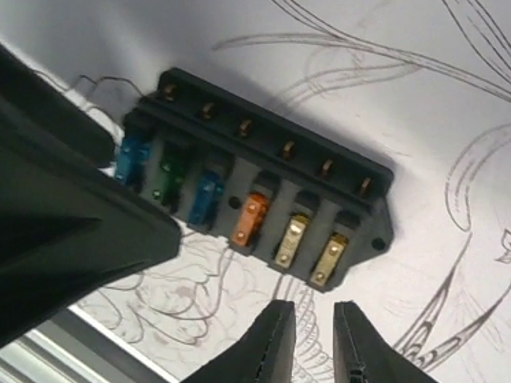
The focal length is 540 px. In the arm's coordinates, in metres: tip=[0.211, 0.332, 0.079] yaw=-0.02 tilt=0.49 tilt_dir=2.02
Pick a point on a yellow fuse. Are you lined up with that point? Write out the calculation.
Yellow fuse: pixel (336, 245)
Going straight down, the gripper lands at: (338, 239)
Error right in the picture: about -0.001 m
Error up in the picture: about -0.002 m
Picture right, in the arm's axes = (cos(yaw), sin(yaw)) = (cos(-0.02), sin(-0.02)) = (1.000, -0.020)
Picture up, in the arm's axes = (-sin(yaw), cos(yaw)) = (0.020, 1.000)
Move = error right * picture right + error up * picture up = -0.001 * (1.000, -0.020) + (-0.002) * (0.020, 1.000) = (-0.001, -0.002) m
Goal = tip + move = (0.211, 0.332) + (-0.001, -0.002) = (0.210, 0.330) m
Length of the move = sqrt((-0.001)^2 + (-0.002)^2) = 0.002 m
Lined up (within 0.02 m)? 0.002 < 0.02, so yes
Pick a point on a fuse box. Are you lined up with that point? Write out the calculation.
Fuse box: pixel (296, 203)
Going straight down, the gripper lands at: (338, 239)
Error right in the picture: about -0.013 m
Error up in the picture: about 0.015 m
Picture right, in the arm's axes = (cos(yaw), sin(yaw)) = (cos(-0.02), sin(-0.02)) = (1.000, -0.020)
Picture up, in the arm's axes = (-sin(yaw), cos(yaw)) = (0.020, 1.000)
Move = error right * picture right + error up * picture up = -0.013 * (1.000, -0.020) + 0.015 * (0.020, 1.000) = (-0.013, 0.015) m
Goal = tip + move = (0.211, 0.332) + (-0.013, 0.015) = (0.198, 0.347) m
Length of the move = sqrt((-0.013)^2 + 0.015^2) = 0.01985 m
Lined up (within 0.02 m)? 0.01985 < 0.02, so yes
